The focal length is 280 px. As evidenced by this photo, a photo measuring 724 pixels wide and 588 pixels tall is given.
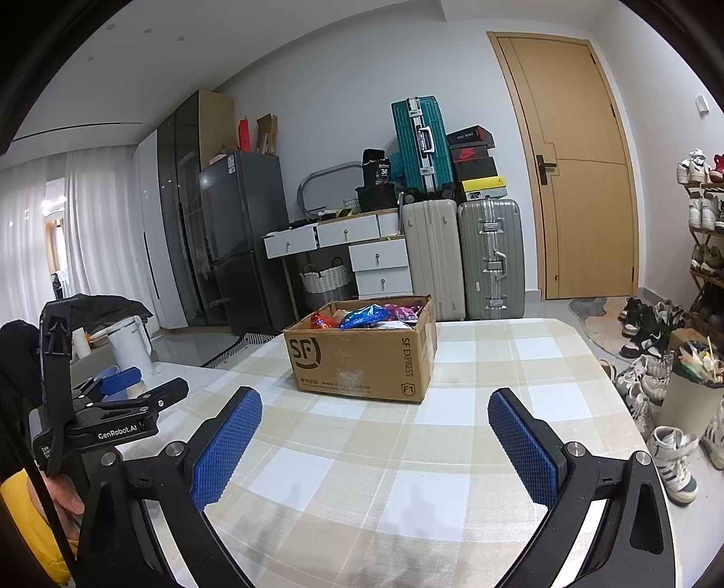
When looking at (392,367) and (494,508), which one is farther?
(392,367)

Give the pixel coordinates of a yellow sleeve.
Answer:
(27, 520)

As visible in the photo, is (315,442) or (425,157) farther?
(425,157)

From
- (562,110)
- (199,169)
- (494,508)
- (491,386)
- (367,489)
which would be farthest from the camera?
(199,169)

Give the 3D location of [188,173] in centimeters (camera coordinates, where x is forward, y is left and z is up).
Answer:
(223.6, 203.7, 153.8)

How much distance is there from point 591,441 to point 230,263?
2775mm

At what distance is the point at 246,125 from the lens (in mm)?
2202

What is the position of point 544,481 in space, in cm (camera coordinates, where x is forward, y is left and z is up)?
(6.1, -5.1, -5.1)

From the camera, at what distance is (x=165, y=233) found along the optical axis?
2664 millimetres

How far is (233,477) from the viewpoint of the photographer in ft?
0.921

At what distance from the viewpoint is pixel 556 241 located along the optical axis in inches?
78.95

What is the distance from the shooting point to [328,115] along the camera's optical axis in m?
2.149

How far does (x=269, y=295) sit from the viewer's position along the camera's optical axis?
94.25 inches

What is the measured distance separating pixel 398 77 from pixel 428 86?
0.958ft

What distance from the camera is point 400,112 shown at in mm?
1482

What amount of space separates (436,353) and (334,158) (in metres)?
2.403

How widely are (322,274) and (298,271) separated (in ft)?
1.387

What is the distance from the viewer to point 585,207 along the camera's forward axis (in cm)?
180.3
